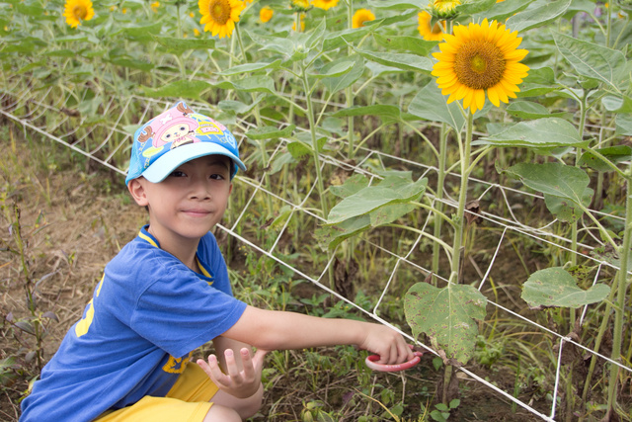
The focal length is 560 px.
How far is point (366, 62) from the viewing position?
6.34 ft

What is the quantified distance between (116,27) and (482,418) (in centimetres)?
252

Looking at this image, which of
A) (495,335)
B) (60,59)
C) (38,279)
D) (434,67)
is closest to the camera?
(434,67)

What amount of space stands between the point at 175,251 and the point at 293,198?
105 centimetres

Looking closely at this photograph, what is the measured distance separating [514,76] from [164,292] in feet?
2.87

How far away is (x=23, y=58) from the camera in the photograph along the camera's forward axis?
11.7ft

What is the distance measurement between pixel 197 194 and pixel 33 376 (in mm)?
841

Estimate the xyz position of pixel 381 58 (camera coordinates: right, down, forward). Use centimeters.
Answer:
(14, -33, 123)

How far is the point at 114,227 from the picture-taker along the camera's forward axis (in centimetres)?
243

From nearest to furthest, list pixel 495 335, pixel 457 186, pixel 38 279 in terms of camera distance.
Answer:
pixel 495 335, pixel 38 279, pixel 457 186

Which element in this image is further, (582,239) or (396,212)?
(582,239)

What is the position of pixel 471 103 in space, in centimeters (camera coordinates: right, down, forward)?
(33, -23, 119)

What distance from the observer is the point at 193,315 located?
1253 mm

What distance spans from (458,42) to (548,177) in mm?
369

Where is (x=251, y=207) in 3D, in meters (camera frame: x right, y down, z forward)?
(-0.29, -0.02, 2.48)

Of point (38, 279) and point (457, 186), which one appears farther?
point (457, 186)

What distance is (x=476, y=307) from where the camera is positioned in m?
1.22

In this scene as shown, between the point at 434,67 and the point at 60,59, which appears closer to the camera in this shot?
the point at 434,67

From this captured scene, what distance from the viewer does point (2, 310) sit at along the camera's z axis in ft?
6.16

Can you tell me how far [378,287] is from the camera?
2.07 metres

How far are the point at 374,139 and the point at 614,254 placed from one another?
5.66 ft

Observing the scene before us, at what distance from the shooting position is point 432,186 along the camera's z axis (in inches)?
99.9

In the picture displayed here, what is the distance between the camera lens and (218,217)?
4.45 feet
